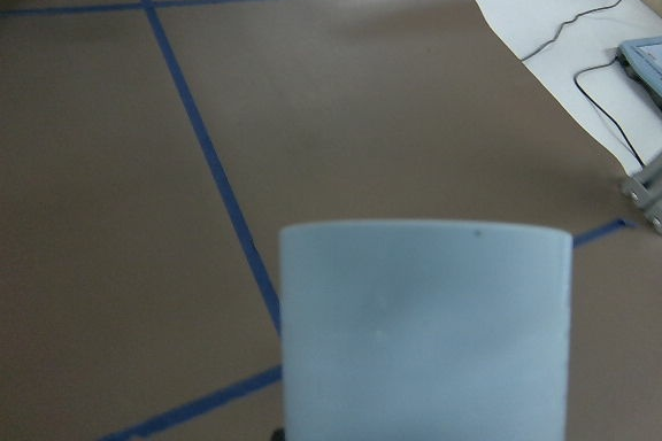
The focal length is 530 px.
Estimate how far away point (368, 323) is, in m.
0.10
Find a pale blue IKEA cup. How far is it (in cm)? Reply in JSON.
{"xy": [425, 329], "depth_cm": 10.0}
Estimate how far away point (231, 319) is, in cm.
35.9
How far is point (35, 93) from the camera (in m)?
0.44
